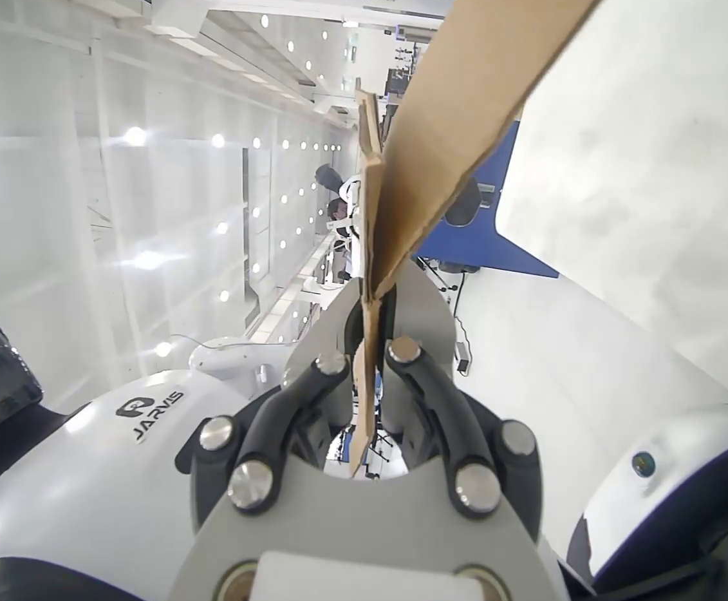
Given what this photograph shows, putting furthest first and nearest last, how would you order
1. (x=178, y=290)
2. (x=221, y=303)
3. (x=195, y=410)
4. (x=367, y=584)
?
(x=221, y=303) > (x=178, y=290) > (x=195, y=410) > (x=367, y=584)

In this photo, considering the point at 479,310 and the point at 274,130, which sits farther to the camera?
the point at 274,130

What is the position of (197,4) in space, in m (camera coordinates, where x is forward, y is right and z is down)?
(3.228, -2.035, -3.625)

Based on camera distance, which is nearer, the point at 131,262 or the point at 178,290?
the point at 131,262

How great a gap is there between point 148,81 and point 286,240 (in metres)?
3.935

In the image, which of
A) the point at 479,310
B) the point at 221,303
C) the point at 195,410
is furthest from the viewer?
the point at 221,303

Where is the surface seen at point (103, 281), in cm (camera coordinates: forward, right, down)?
(339.5, -301.0, -20.8)

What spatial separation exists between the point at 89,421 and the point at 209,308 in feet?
17.602

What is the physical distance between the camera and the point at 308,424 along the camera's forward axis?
3.06 inches

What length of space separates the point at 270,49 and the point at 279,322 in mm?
5174

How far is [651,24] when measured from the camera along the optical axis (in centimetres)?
30.2

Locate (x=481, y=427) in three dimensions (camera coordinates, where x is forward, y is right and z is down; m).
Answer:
(0.076, 0.029, 0.030)

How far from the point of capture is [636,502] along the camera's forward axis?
0.592 metres

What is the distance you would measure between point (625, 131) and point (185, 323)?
532.5cm

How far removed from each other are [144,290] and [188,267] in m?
0.796

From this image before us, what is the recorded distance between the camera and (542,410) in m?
1.480

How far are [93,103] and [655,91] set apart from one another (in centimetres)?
462.4

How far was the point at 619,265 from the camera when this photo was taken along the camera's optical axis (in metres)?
0.336

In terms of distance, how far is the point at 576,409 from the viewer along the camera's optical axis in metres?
1.263

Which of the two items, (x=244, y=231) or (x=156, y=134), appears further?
(x=244, y=231)

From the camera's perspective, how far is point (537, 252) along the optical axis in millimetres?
495

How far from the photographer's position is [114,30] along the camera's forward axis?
296.6 cm

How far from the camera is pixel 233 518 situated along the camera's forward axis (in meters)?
0.057
